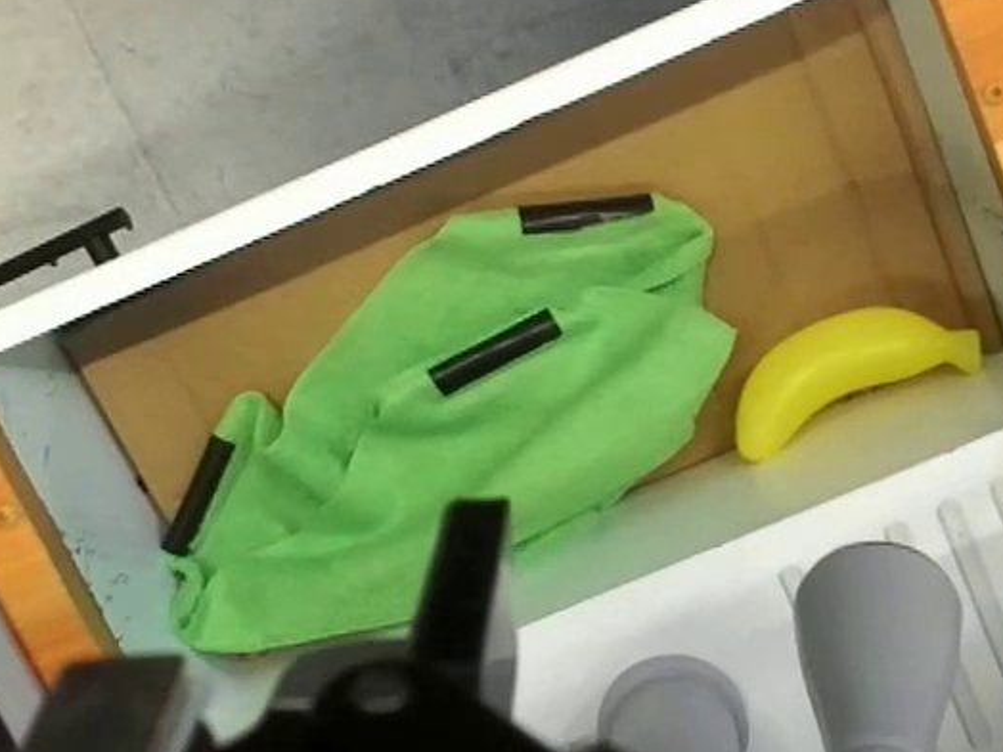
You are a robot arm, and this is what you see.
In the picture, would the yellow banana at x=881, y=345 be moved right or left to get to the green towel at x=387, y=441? Left.
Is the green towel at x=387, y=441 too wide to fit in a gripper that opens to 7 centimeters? Yes.
